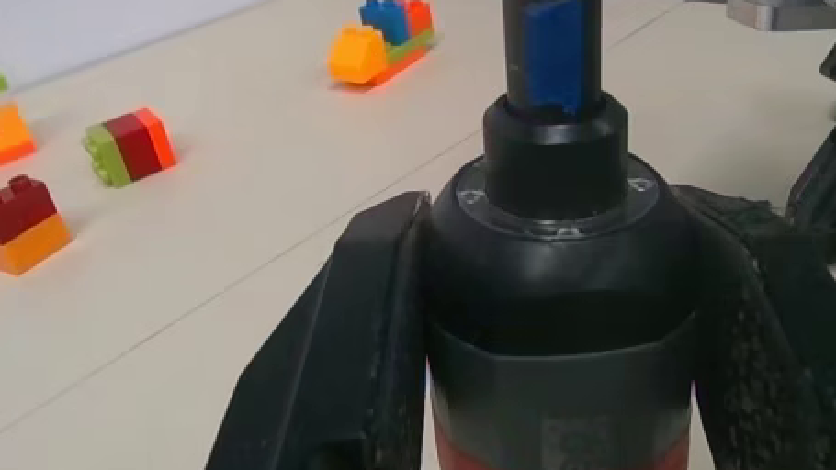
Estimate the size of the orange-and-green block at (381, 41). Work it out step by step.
Real size: about 6.1 cm
Opposite edges: (381, 0), (381, 81)
Size in the image = 81 - 0 = 81 px
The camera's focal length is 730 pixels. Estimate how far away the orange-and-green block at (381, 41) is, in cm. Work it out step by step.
Depth = focal length * real size / size in the image = 730 * 6.1 / 81 = 55.0 cm
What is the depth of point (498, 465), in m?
0.083
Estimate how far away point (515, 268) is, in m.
0.076
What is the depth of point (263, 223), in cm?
37.2
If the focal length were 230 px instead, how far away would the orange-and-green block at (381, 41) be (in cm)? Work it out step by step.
Depth = focal length * real size / size in the image = 230 * 6.1 / 81 = 17.3 cm
